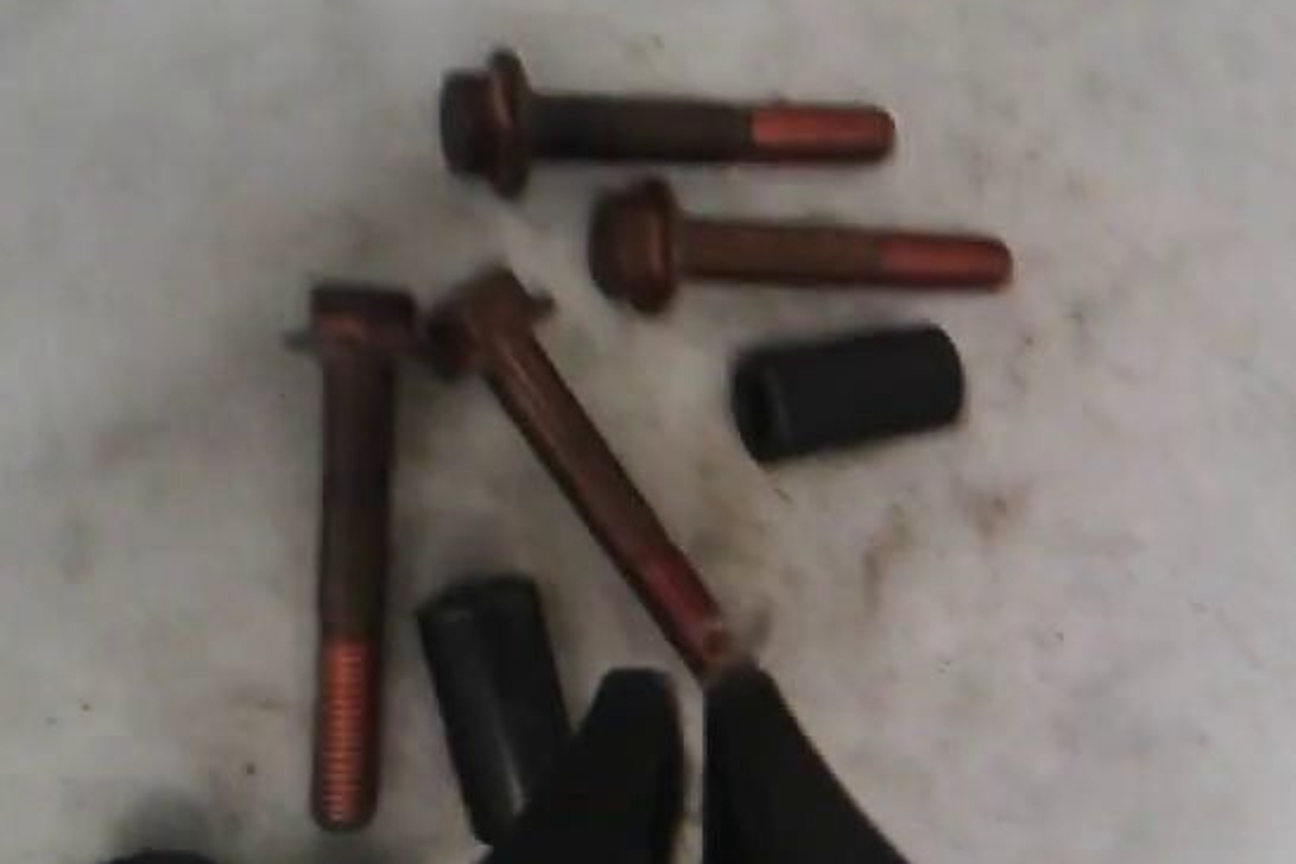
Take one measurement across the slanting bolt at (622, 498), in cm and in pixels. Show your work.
Real size: about 6.7 cm
Endpoints: (451, 293), (727, 625)
Size in the image = sqrt((727 - 451)^2 + (625 - 293)^2) = 432 px
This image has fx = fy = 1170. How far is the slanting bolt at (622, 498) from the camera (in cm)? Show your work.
Depth = focal length * real size / size in the image = 1170 * 6.7 / 432 = 18.1 cm
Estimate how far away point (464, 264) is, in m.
0.177
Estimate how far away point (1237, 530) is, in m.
0.222
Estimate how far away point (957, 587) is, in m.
0.203
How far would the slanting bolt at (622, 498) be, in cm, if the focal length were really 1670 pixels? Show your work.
Depth = focal length * real size / size in the image = 1670 * 6.7 / 432 = 25.9 cm
